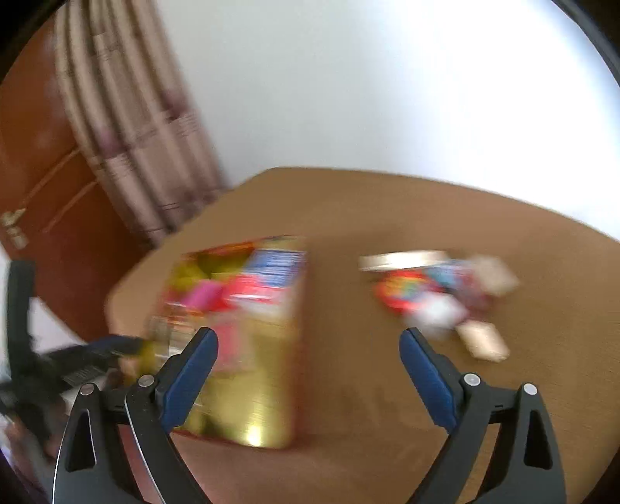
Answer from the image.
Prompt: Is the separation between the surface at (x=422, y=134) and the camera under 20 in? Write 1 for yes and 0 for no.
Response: 1

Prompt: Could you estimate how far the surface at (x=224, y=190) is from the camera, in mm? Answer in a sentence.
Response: Looking through the camera, the surface at (x=224, y=190) is about 926 mm away.

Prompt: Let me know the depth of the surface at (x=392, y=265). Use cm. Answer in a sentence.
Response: The distance between the lens and the surface at (x=392, y=265) is 24.6 cm.

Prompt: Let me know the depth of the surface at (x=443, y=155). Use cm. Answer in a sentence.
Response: The estimated depth of the surface at (x=443, y=155) from the camera is 35.6 cm.

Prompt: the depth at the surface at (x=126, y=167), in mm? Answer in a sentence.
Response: The camera sees the surface at (x=126, y=167) at a depth of 608 mm.

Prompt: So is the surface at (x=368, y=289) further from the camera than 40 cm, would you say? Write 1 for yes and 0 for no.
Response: 0

